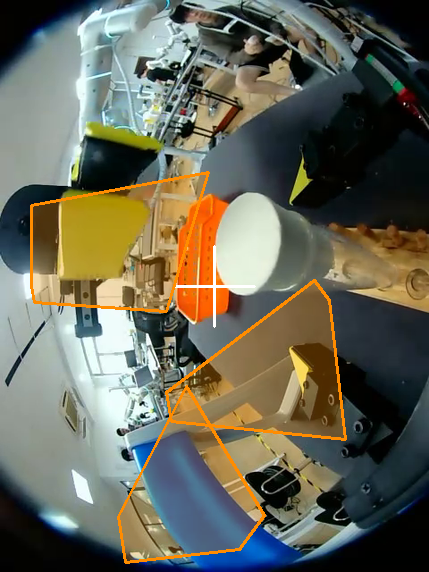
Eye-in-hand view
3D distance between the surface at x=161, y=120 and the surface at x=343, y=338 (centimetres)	465
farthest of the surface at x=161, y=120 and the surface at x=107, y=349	surface at x=107, y=349
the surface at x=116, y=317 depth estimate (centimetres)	466
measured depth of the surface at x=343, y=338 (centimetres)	21
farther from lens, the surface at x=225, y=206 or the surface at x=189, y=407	surface at x=189, y=407
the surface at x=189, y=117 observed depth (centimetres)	300
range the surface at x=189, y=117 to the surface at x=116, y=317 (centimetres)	541
